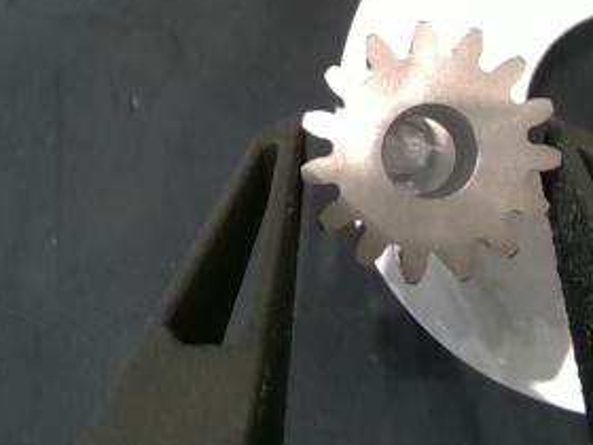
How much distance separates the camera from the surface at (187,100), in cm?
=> 17.8 centimetres.
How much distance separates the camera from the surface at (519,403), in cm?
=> 16.8 centimetres.
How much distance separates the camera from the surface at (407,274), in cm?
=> 10.7 centimetres.
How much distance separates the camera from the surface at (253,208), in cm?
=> 10.2 centimetres.
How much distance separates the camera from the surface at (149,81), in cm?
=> 18.0 centimetres.
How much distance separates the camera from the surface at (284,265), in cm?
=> 9.2 centimetres.
